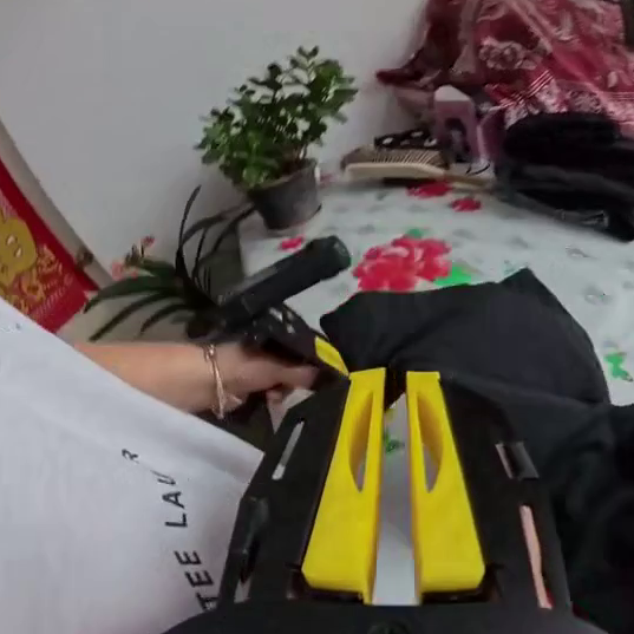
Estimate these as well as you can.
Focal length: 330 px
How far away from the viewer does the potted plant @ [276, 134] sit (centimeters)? approx. 90.5 cm
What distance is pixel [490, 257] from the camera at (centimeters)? approx. 65.9 cm
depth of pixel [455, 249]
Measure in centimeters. approx. 72.4 cm
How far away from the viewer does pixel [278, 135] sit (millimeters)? approx. 907 mm
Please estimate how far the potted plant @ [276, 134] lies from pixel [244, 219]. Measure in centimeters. approx. 47.4 cm
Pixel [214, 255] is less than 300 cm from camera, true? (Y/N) Y
